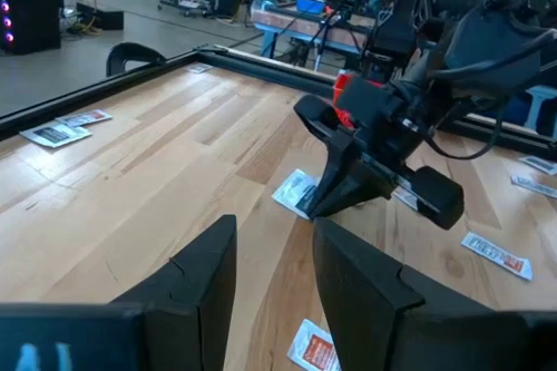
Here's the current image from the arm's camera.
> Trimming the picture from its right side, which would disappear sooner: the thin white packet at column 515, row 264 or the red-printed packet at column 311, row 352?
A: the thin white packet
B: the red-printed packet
A: the thin white packet
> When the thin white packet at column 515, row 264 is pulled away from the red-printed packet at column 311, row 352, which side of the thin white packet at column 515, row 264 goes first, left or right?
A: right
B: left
A: right
